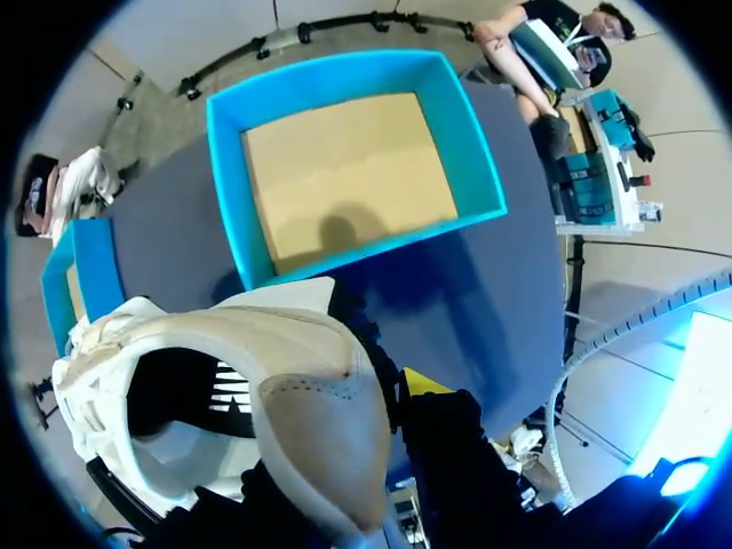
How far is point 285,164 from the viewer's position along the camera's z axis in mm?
361

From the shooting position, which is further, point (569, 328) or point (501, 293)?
point (569, 328)

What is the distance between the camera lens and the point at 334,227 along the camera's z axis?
15.63 inches

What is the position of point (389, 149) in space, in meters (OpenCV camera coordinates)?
(0.015, -0.244, 0.396)

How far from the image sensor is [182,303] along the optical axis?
0.355 meters

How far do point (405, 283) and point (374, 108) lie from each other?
1.142ft

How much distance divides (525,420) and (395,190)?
2.360m

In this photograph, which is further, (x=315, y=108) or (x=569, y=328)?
(x=569, y=328)

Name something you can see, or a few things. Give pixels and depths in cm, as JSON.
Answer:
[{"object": "bare box", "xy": [343, 161], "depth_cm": 38.3}]

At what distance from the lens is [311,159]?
1.215ft

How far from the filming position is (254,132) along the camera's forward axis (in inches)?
13.21

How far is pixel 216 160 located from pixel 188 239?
8.41 inches

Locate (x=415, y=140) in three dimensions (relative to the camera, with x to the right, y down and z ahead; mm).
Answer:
(66, -272, 403)

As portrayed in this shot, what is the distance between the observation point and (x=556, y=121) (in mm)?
624

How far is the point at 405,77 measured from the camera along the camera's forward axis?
0.320 meters

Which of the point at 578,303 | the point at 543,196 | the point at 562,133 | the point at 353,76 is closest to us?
the point at 353,76

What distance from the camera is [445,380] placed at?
19.52 inches

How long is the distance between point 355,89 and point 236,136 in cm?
22.5
